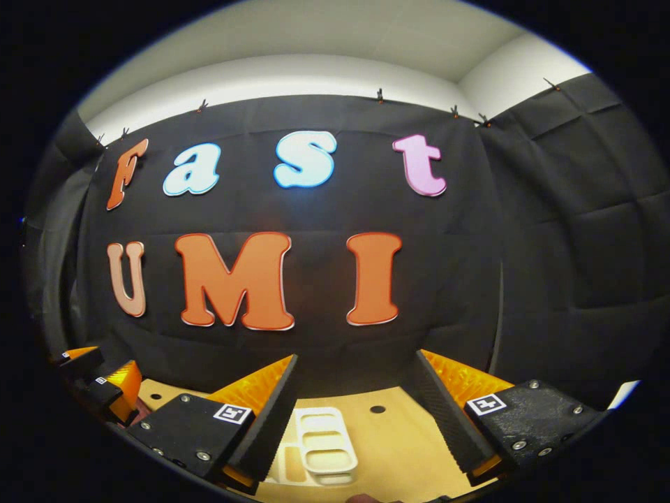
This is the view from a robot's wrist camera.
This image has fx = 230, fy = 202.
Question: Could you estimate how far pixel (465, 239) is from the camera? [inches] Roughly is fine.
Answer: Approximately 27in.

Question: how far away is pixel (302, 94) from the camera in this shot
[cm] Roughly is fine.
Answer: That's 70cm.

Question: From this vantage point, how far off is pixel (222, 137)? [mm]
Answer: I'd estimate 641mm.

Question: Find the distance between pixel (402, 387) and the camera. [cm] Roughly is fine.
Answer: It's 70cm away.

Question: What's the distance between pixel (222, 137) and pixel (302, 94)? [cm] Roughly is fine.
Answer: About 38cm apart.

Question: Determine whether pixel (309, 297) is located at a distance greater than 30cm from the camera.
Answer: Yes.

